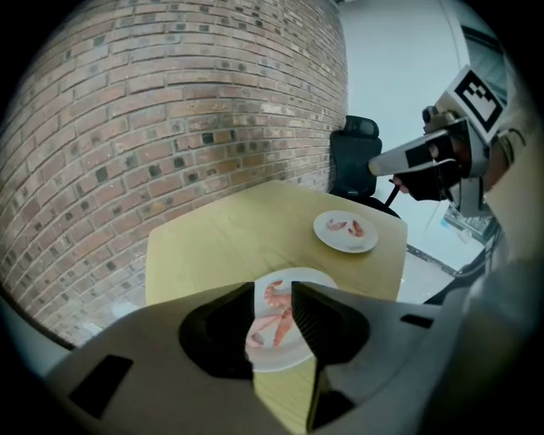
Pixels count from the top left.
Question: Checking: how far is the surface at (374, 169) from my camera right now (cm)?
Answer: 13.2 centimetres

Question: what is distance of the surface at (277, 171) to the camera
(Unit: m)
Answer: 0.686 metres

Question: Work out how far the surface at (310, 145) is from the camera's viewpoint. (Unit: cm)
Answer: 78.4 centimetres

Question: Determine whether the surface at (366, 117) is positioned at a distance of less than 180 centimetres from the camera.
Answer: Yep

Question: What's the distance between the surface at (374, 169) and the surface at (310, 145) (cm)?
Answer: 79.4 centimetres

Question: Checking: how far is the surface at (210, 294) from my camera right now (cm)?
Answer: 7.3 centimetres

